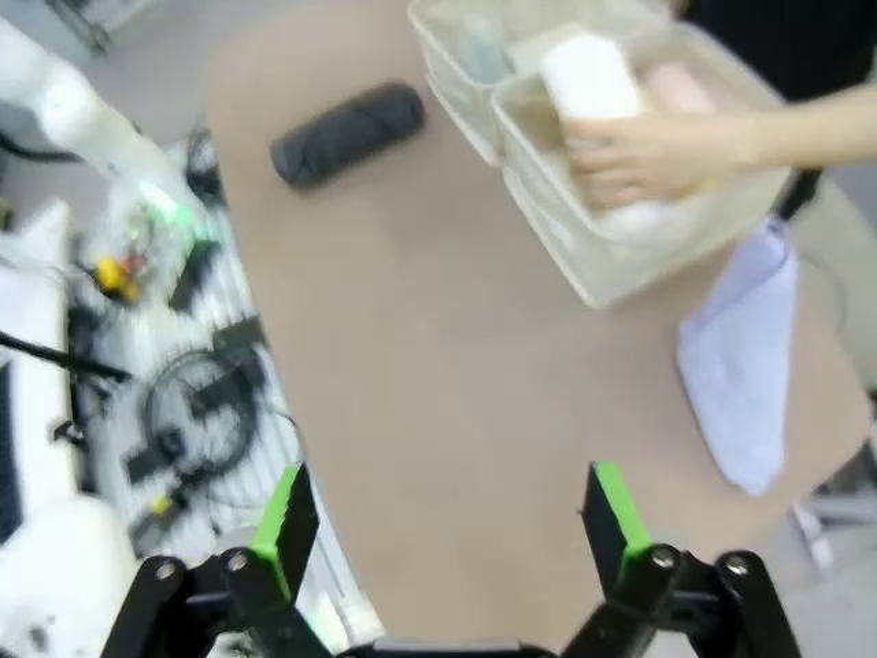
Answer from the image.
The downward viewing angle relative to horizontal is 67°.
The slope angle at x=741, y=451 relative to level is 50°.
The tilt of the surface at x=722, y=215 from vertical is 1°.
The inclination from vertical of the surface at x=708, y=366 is 19°.
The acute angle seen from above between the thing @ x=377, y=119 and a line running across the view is 26°.
